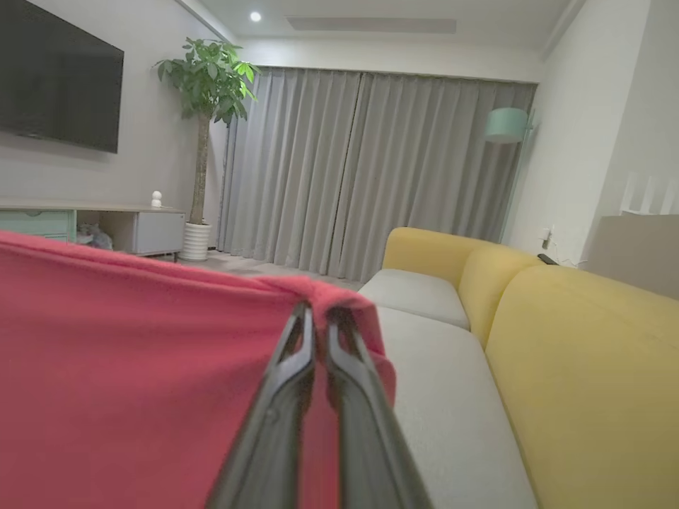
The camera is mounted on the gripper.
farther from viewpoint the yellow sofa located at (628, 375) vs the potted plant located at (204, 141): The potted plant.
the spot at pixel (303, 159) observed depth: 12.3 ft.
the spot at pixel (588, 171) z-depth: 5.3 ft.
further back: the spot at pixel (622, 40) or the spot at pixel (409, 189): The spot at pixel (409, 189).
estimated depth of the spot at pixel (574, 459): 1.8 ft.
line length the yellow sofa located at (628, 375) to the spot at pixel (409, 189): 10.3 ft.
